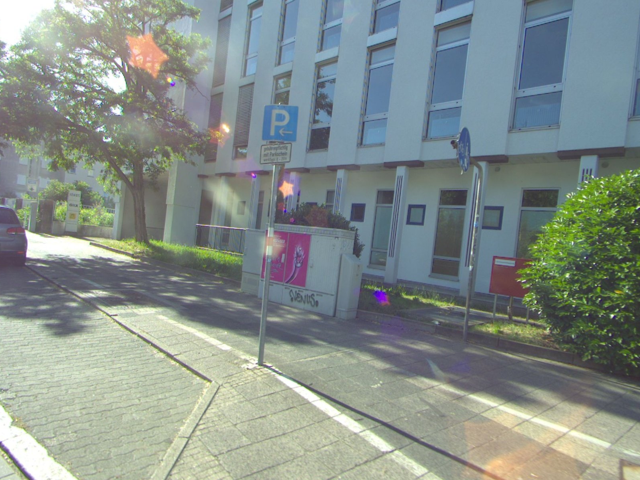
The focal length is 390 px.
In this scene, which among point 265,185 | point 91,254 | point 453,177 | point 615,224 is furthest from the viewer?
point 265,185

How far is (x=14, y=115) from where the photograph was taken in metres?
13.0

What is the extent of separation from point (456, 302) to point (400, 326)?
3.42 m

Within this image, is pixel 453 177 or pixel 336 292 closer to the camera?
pixel 336 292

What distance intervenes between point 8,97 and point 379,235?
1290 cm

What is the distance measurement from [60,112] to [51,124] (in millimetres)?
843

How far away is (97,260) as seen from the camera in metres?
12.9

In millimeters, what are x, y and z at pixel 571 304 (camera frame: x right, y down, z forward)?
(3777, 932, 5927)

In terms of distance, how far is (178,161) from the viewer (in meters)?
19.3

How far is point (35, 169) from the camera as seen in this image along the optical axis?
74443 mm

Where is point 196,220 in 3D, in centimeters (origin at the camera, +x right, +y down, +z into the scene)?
(-633, -95, 2012)

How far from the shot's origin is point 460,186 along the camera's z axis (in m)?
12.1

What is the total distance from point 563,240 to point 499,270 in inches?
69.7

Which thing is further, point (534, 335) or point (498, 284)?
point (498, 284)

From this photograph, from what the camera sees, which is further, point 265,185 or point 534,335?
point 265,185

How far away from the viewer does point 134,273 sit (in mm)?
10728

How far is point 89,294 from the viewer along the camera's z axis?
7.20m

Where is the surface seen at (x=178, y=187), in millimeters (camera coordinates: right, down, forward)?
(-6936, -2444, 19310)

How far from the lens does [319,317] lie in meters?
7.35

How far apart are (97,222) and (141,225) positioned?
1275 centimetres

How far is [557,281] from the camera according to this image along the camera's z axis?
6.46 metres

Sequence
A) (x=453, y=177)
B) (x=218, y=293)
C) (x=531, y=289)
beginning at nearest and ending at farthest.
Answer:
(x=531, y=289) → (x=218, y=293) → (x=453, y=177)

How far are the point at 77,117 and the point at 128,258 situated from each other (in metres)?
5.57
